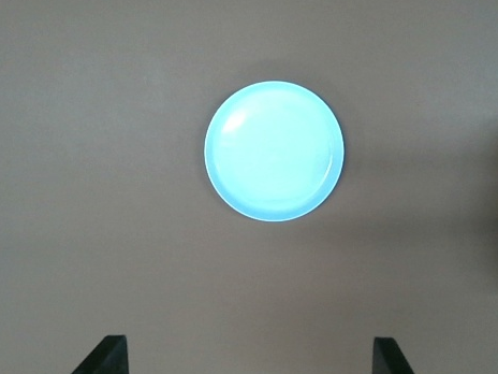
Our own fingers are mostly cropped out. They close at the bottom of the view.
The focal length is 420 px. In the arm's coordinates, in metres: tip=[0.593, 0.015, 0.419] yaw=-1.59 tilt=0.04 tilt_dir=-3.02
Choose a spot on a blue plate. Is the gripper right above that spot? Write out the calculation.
Blue plate: pixel (274, 150)
Going straight down, the gripper lands at: (267, 209)
Error right in the image ≈ 0.011 m
Error up in the image ≈ 0.080 m
Image right, in the arm's axes = (cos(yaw), sin(yaw)) = (cos(-1.59), sin(-1.59)) = (-0.019, -1.000)
Image up, in the arm's axes = (-sin(yaw), cos(yaw)) = (1.000, -0.019)
Move = error right · image right + error up · image up = 0.011 · (-0.019, -1.000) + 0.080 · (1.000, -0.019) = (0.080, -0.013) m
New position = tip + move = (0.593, 0.015) + (0.080, -0.013) = (0.673, 0.002) m
Distance to move = √(0.080² + (-0.013)²) = 0.081 m
Lined up (within 0.02 m)? 0.081 ≥ 0.02, so no
